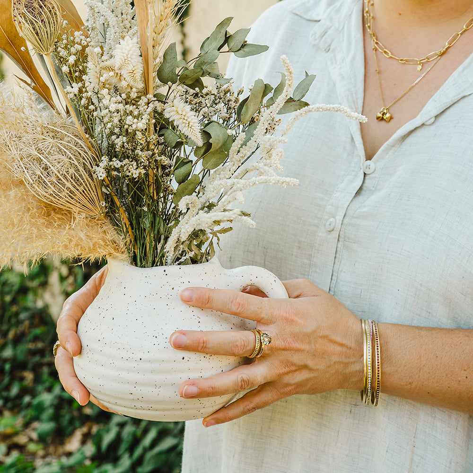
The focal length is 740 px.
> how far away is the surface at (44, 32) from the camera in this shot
0.523 m
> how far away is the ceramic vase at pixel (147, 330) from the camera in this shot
0.556 m
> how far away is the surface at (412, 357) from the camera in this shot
0.628 m
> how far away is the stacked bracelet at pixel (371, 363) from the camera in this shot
0.627 m
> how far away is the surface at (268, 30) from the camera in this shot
0.817 m
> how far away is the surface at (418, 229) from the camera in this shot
0.652 m
